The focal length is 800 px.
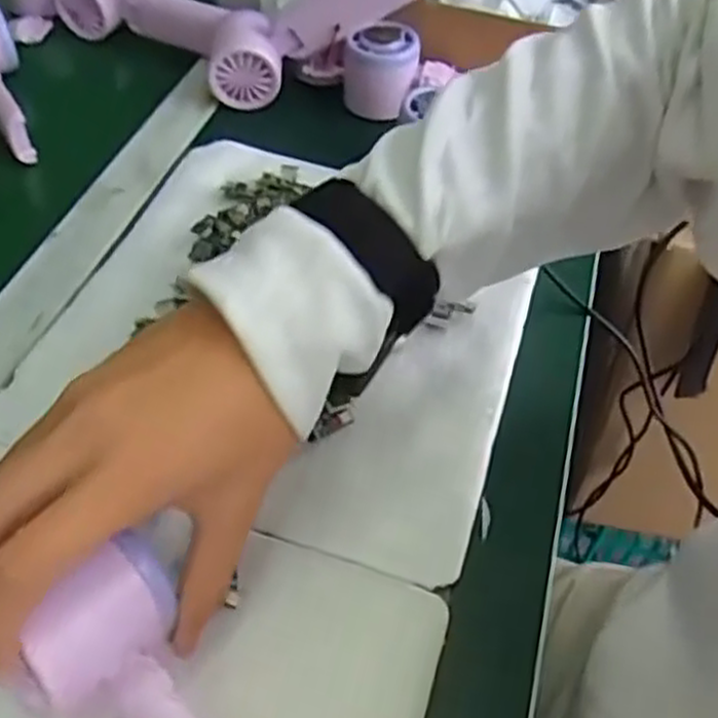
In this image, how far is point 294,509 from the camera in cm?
38.5

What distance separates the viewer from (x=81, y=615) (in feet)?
0.910

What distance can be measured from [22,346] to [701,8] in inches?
14.55

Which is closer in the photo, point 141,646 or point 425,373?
point 141,646

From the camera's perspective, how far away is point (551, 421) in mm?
534

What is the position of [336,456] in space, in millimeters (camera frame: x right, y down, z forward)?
(-11, 49, 403)

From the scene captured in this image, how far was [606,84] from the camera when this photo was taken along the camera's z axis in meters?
0.318

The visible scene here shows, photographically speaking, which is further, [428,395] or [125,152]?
[125,152]

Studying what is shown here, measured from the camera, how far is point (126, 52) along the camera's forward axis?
0.660 meters

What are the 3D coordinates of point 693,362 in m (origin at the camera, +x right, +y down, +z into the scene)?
(0.238, 0.002, 0.577)

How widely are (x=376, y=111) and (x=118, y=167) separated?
0.194 metres

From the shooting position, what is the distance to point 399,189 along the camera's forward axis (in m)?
0.309

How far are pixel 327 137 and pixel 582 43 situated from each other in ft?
1.051

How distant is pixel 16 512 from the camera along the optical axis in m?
0.253

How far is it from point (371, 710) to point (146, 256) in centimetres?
29.4

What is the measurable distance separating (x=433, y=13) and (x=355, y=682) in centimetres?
45.9

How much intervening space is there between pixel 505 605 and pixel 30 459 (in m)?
0.411

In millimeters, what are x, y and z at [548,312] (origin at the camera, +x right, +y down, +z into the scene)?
(115, -28, 489)

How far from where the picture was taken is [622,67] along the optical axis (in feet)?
1.044

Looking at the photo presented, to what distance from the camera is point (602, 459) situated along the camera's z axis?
70.3 cm

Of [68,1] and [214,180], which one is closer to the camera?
[214,180]

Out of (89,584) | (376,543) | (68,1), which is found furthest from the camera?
(68,1)

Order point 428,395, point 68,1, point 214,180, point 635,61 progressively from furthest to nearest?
point 68,1 → point 214,180 → point 428,395 → point 635,61
